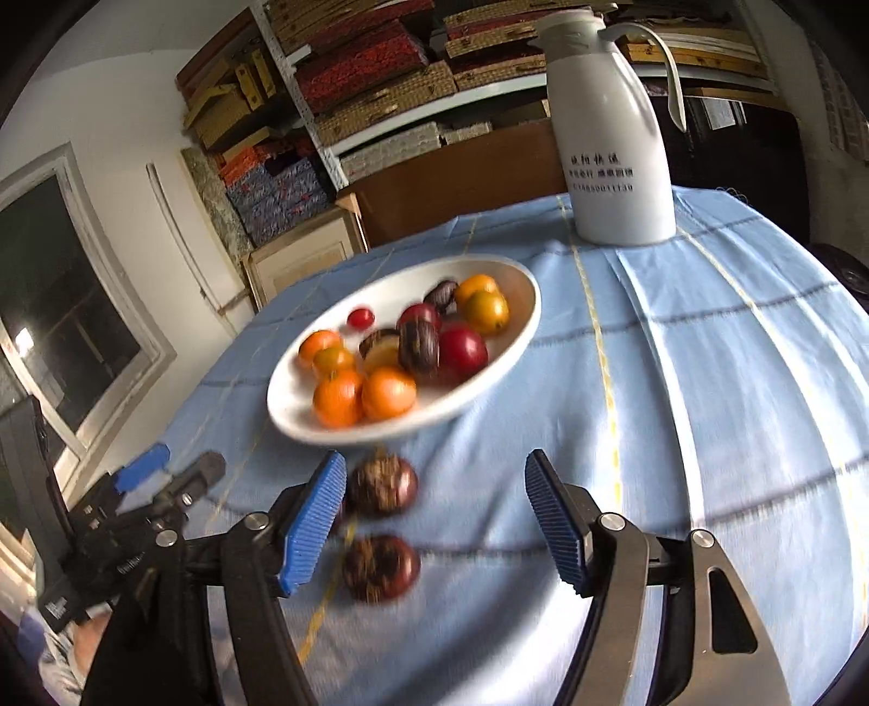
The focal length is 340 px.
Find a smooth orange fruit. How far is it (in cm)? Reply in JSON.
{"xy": [387, 390], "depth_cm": 21.3}
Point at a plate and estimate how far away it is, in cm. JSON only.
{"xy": [390, 295], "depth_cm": 38.4}
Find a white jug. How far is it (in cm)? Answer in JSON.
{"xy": [608, 133], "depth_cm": 25.1}
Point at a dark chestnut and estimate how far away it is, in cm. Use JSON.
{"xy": [381, 567], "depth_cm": 13.9}
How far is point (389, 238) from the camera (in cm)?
120.4
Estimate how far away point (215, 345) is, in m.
1.256
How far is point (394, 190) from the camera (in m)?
1.096
